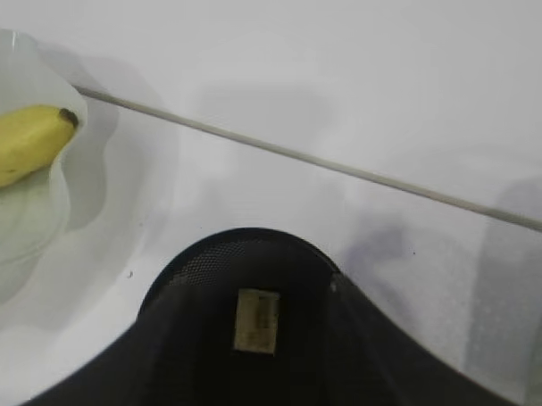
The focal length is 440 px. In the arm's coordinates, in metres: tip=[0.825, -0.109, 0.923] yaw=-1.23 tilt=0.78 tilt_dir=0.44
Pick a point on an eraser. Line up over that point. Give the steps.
Eraser: at (256, 319)
Spot straight below the gripper: (274, 320)
Error right in the image: about -0.008 m
Error up in the image: about 0.001 m
Image right, in the arm's axes = (cos(yaw), sin(yaw)) = (cos(-1.23), sin(-1.23)) = (0.334, -0.942)
Image up, in the arm's axes = (-sin(yaw), cos(yaw)) = (0.942, 0.334)
Move = error right * image right + error up * image up = -0.008 * (0.334, -0.942) + 0.001 * (0.942, 0.334) = (-0.002, 0.008) m
Goal = tip + move = (0.825, -0.109) + (-0.002, 0.008) = (0.823, -0.101) m
Length of the move = sqrt((-0.002)^2 + 0.008^2) = 0.008 m
Lined up before moving (within 0.02 m)? 0.008 < 0.02, so yes
